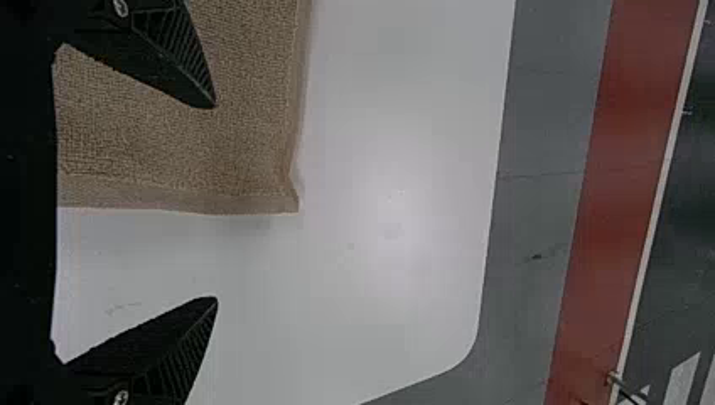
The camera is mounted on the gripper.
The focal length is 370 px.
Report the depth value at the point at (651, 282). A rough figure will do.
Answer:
In camera coordinates, the point at (651, 282) has a depth of 9 feet.
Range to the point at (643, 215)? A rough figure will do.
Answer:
The estimated depth of the point at (643, 215) from the camera is 8 feet.
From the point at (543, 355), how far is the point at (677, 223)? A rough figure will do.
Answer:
The 3D distance between the point at (543, 355) and the point at (677, 223) comes to 5 feet.
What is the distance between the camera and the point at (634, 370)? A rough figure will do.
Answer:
The camera sees the point at (634, 370) at a depth of 9 feet.
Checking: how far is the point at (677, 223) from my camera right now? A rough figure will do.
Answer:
The distance from the camera to the point at (677, 223) is 8 feet.
